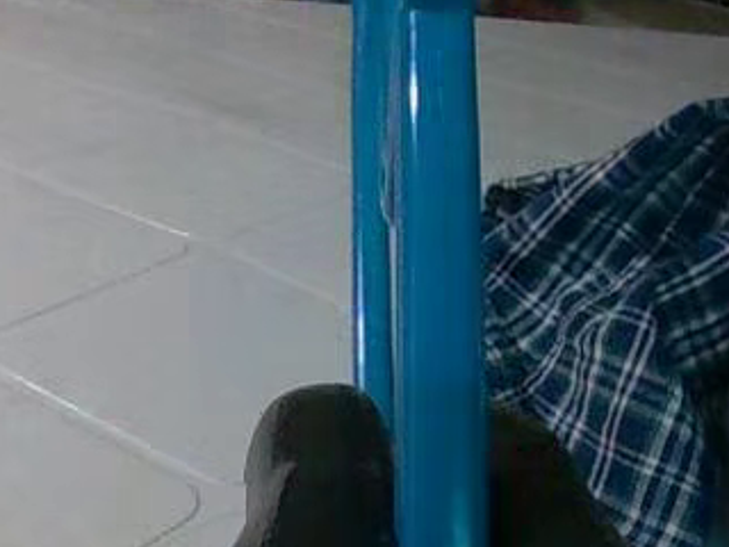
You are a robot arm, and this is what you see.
Operator: What's the distance from my viewpoint to the surface at x=295, y=206 in mm? Leave out the unit.
Robot: 416
Operator: How far is the surface at x=561, y=178 from me, looking through this camera in mm? Leave out the unit.
Robot: 334
Operator: Work out how far the surface at x=3, y=33 is from the camera's viewpoint. (in mm) Leave out the unit.
Robot: 602
Operator: I want to know how far the surface at x=117, y=486 is from the camera. (in mm) Leave out the unit.
Robot: 243
Operator: As seen in the photo, which lies farther from the camera: the surface at x=470, y=445 or the surface at x=686, y=295?
Robot: surface at x=686, y=295
